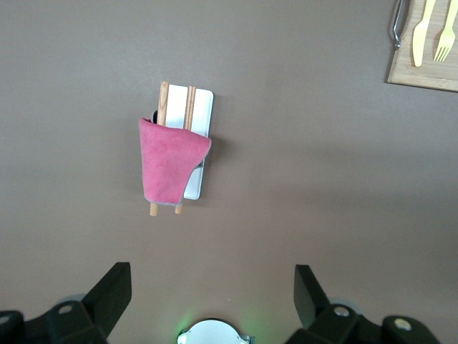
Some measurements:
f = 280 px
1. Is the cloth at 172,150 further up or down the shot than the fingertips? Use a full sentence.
The cloth at 172,150 is further up in the shot.
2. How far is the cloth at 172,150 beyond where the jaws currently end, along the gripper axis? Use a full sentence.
Looking down the gripper's axis, the fingertips are behind the cloth at 172,150 by 31.8 centimeters.
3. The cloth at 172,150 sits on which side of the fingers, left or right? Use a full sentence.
For alignment with the cloth at 172,150, the direction of travel is left.
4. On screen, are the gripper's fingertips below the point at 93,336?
No.
